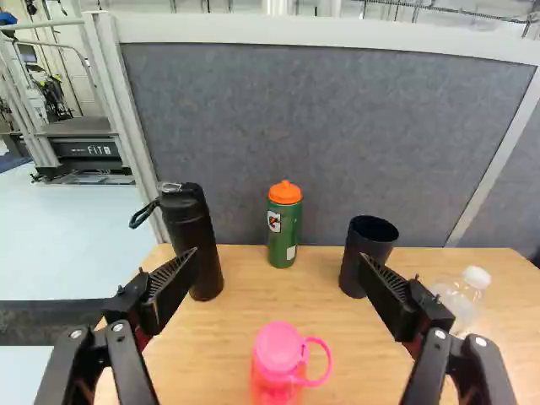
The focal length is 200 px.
Input: i wonder if the green bottle @ (x=284, y=228) is wider than 0.1 m
Output: nope
Input: distance camera the green bottle @ (x=284, y=228)
(Unit: m) Reply in plain English.
Output: The depth of the green bottle @ (x=284, y=228) is 0.442 m.
Input: How far is the green bottle @ (x=284, y=228) away from the table @ (x=228, y=337)? (Unit: m) Reply in plain English.
Output: Straight-line distance, the green bottle @ (x=284, y=228) to the table @ (x=228, y=337): 0.234 m.
Input: Which sits further from the lens, the black bottle @ (x=192, y=240) or the grey partition @ (x=337, y=135)? Reply in plain English.
Output: For the grey partition @ (x=337, y=135) versus the black bottle @ (x=192, y=240), the deeper object is the grey partition.
Input: What distance separates the grey partition @ (x=337, y=135) from the black bottle @ (x=192, y=240)? (Unit: m) Reply in plain English.
Output: The estimated distance from the black bottle @ (x=192, y=240) to the grey partition @ (x=337, y=135) is 0.373 m.
